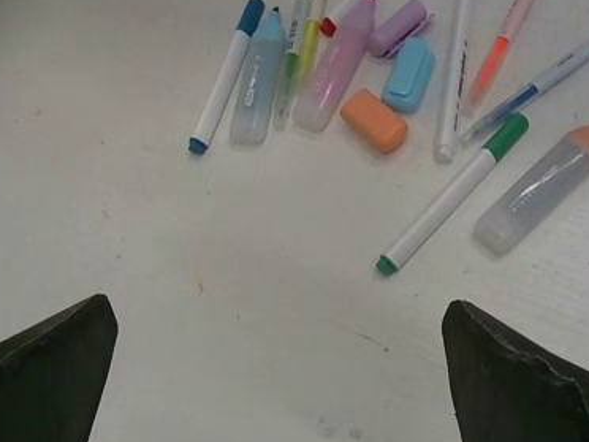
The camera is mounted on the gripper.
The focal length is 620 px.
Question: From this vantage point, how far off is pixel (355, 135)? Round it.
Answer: Close to 0.39 m.

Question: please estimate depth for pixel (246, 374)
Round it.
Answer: The camera is 0.36 m from pixel (246, 374).

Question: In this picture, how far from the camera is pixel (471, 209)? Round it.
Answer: 0.36 m.

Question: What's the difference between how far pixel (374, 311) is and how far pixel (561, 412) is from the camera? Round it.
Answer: Approximately 0.27 m.

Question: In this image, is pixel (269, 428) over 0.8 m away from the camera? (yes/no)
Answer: No.

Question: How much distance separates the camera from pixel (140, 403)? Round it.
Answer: Somewhere near 0.37 m.

